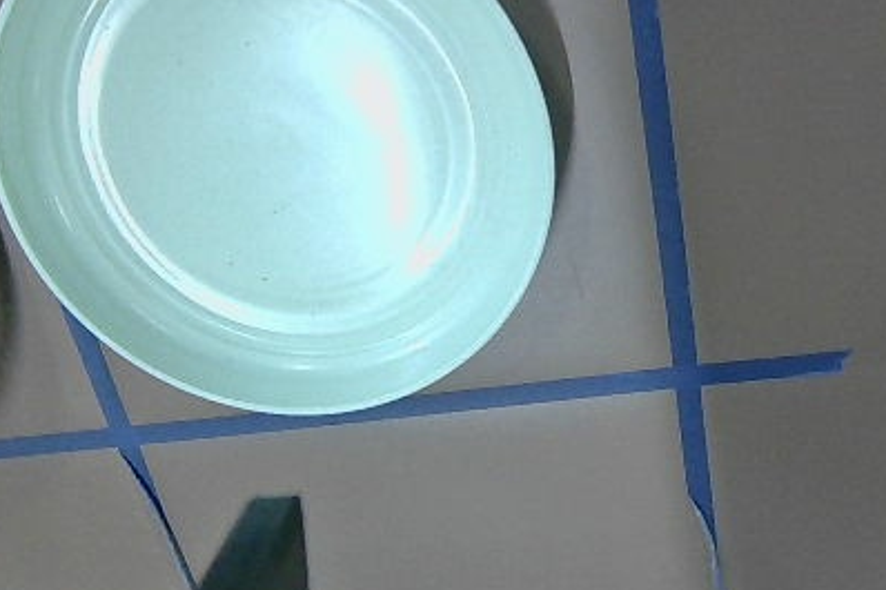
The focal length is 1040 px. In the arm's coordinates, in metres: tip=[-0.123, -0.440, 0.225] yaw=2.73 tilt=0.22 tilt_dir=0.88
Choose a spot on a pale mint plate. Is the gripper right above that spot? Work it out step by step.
Pale mint plate: pixel (268, 134)
Spot straight below the gripper: (622, 114)
Offset right in the image ~ -0.126 m
Offset up in the image ~ -0.005 m
Image right, in the arm's axes = (cos(yaw), sin(yaw)) = (cos(2.73), sin(2.73)) = (-0.916, 0.400)
Image up, in the arm's axes = (-sin(yaw), cos(yaw)) = (-0.400, -0.916)
Move = offset right * image right + offset up * image up = -0.126 * (-0.916, 0.400) + (-0.005) * (-0.400, -0.916) = (0.117, -0.046) m
Goal = tip + move = (-0.123, -0.440) + (0.117, -0.046) = (-0.006, -0.486) m
Length of the move = sqrt(0.117**2 + (-0.046)**2) = 0.126 m
Lined up (within 0.02 m)? 0.126 >= 0.02, so no
